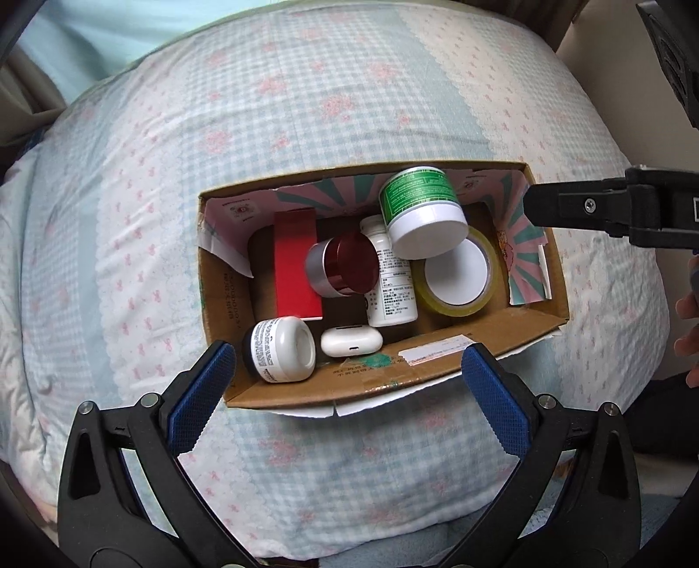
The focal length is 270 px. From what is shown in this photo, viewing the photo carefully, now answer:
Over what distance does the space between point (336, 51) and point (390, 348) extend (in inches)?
17.70

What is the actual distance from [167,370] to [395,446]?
287mm

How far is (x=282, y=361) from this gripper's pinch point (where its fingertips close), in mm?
86

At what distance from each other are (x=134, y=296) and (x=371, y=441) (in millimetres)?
344

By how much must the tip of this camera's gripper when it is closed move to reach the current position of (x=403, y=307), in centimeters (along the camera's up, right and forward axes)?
(-0.2, 5.0, 11.0)

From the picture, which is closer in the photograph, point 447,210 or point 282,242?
point 447,210

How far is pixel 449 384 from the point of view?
0.272m

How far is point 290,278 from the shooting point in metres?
0.241

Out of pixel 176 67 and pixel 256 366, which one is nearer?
pixel 256 366

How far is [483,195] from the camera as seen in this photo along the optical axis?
0.933 feet

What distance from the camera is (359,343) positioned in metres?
0.239

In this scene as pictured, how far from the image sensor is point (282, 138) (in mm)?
308

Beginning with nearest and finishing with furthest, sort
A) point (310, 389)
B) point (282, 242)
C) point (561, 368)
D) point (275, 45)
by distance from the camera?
point (310, 389), point (282, 242), point (561, 368), point (275, 45)

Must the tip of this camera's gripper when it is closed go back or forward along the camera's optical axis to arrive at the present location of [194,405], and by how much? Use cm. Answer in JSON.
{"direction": "back", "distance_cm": 5.4}

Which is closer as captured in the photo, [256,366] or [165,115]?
[256,366]

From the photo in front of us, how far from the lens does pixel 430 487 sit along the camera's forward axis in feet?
0.800

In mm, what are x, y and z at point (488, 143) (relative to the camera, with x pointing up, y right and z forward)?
(180, 204, 325)

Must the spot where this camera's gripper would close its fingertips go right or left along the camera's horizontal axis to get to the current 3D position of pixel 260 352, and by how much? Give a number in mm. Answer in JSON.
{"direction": "left", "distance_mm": 69}

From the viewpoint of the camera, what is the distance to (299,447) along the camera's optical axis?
25.0 cm

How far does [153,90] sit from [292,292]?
0.485 m

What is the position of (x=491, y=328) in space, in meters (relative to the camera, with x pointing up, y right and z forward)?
(-0.060, 0.141, 0.235)

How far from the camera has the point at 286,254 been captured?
24.5cm

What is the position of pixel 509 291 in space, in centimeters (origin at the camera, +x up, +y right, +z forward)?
(-2.9, 19.6, 28.6)

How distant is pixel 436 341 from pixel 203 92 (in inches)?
19.01

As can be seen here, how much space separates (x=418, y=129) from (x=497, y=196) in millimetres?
137

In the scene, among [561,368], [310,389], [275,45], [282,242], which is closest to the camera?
[310,389]

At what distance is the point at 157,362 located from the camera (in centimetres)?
25.6
